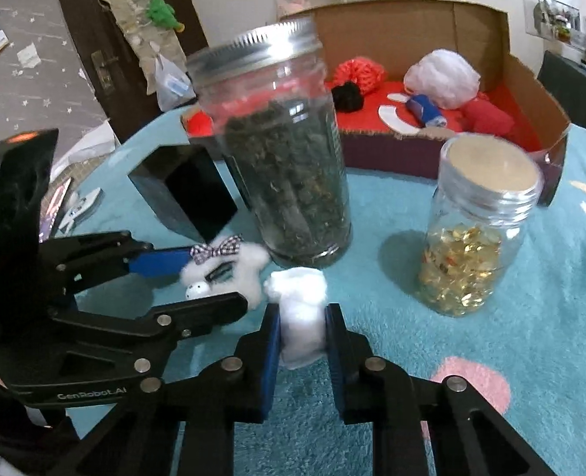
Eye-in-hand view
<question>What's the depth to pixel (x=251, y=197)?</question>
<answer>12.6 centimeters</answer>
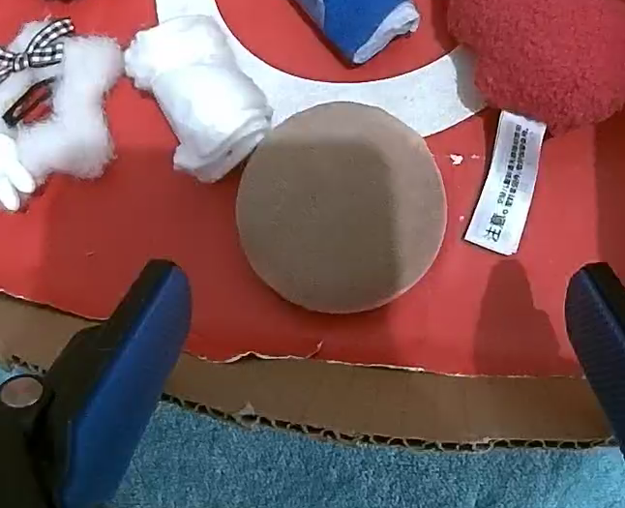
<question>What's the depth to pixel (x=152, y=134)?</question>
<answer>17.2 centimeters</answer>
